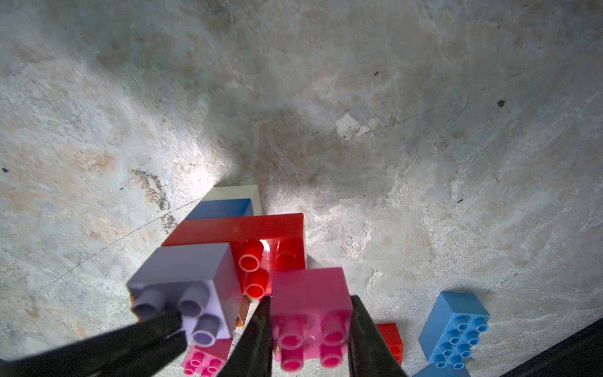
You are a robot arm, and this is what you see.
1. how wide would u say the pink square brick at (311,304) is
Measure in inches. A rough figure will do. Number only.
1
